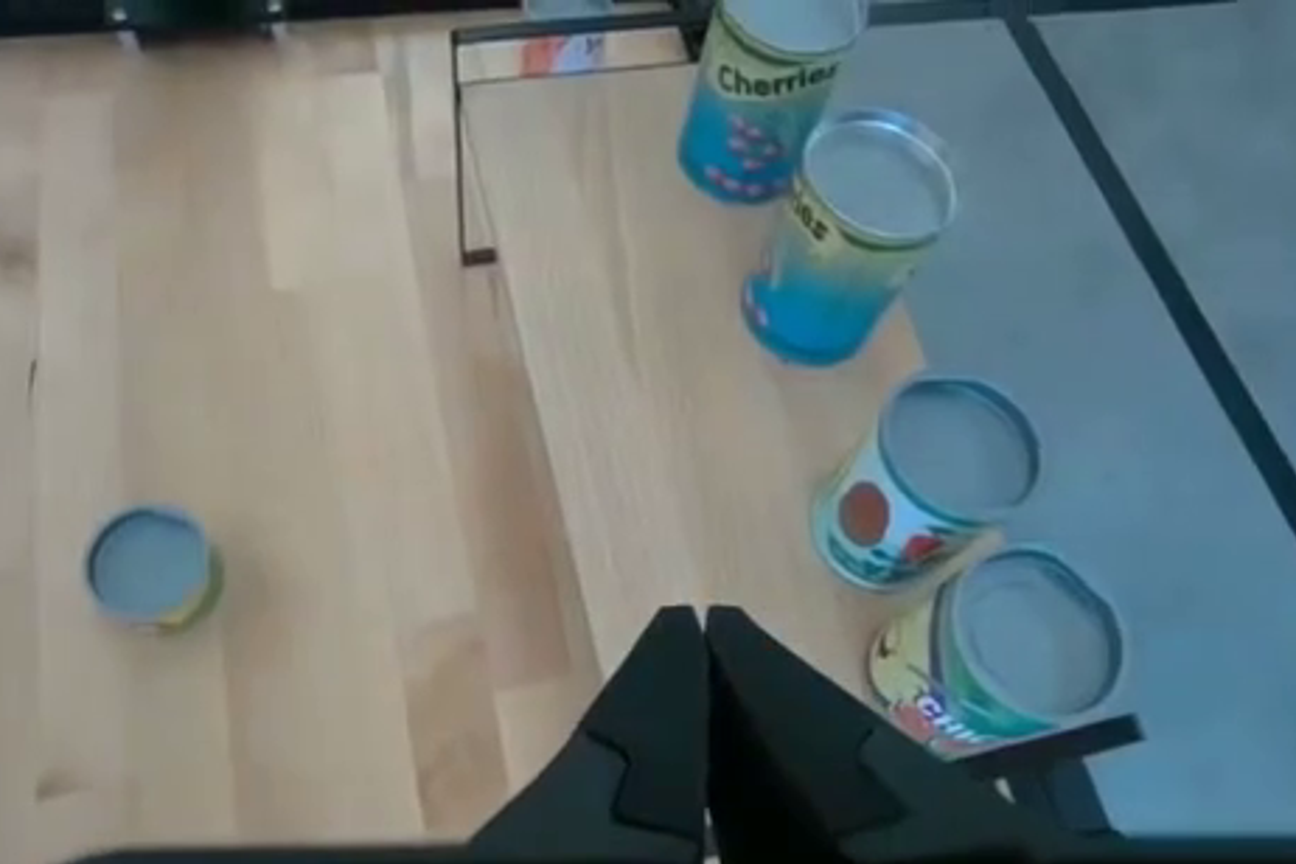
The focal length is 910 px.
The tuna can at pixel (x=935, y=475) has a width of 0.053 m.
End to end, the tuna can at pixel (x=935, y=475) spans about 0.099 m.
